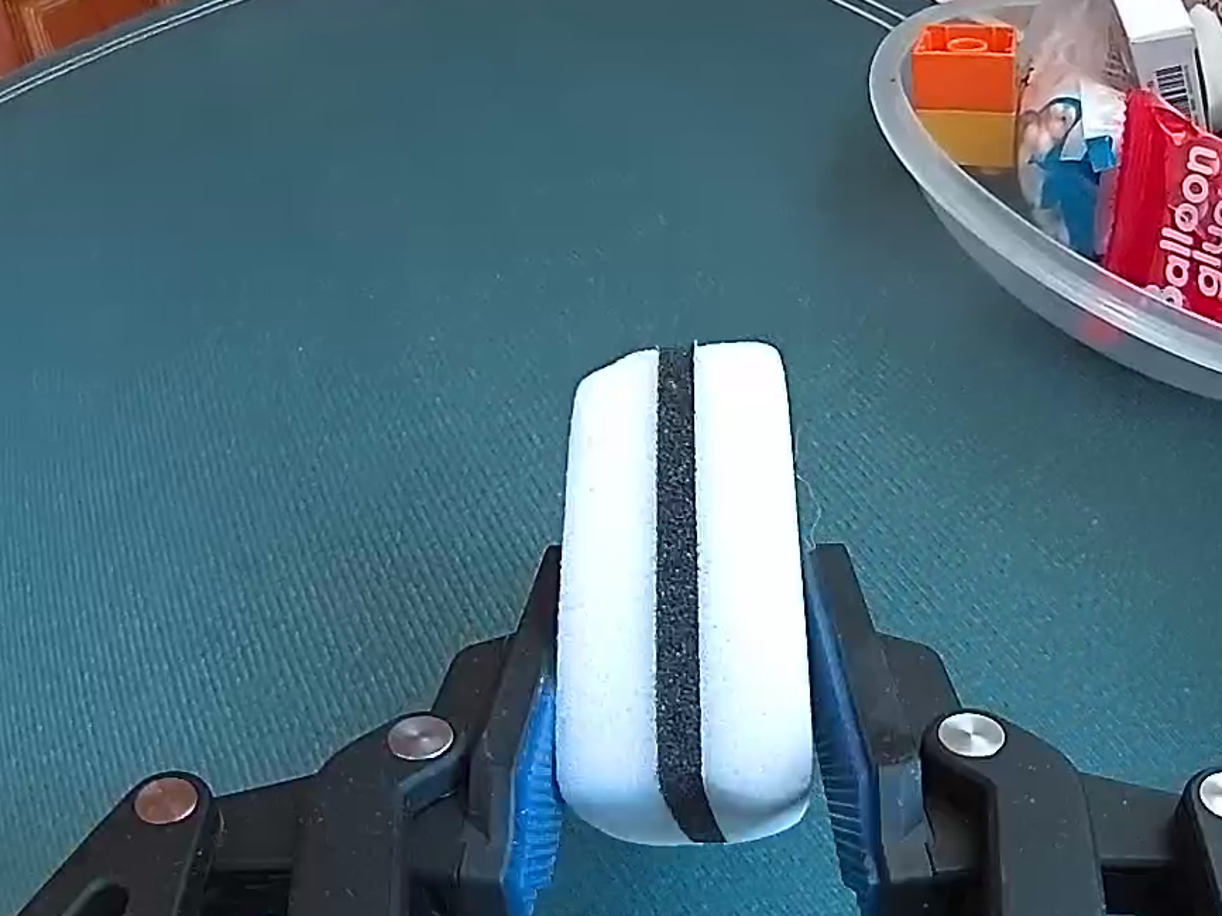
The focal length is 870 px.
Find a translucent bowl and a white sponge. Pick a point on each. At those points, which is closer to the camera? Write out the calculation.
Translucent bowl: at (1163, 342), depth ~ 17.9 cm
White sponge: at (685, 731), depth ~ 8.4 cm
Depths: 8.4 < 17.9
Closer to the camera: white sponge
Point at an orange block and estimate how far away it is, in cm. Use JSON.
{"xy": [967, 62], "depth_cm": 24.3}
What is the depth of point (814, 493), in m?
0.189
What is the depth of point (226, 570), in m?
0.166
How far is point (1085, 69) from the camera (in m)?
0.240
